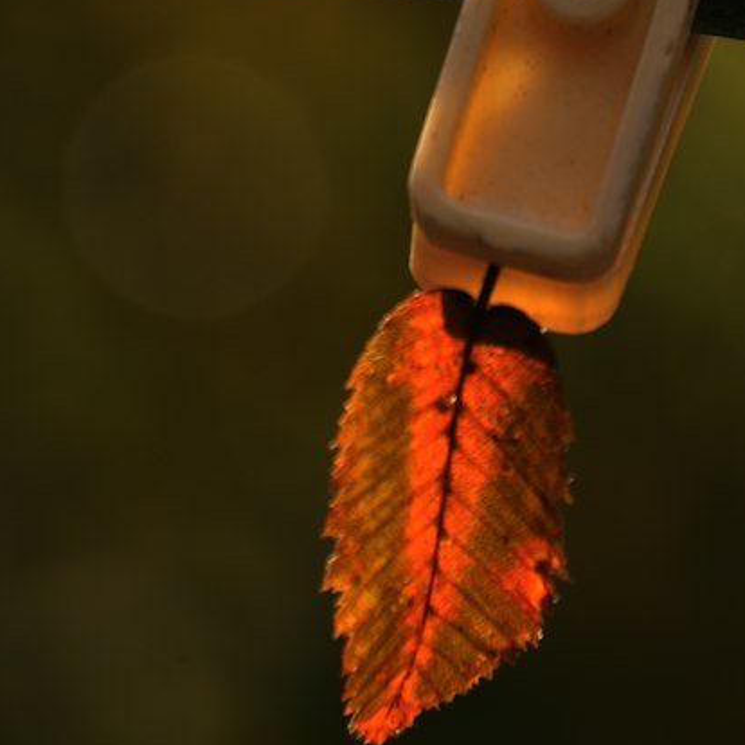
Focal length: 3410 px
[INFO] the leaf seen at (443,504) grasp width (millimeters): 16
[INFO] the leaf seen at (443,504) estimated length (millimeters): 31
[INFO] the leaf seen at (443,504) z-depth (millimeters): 242
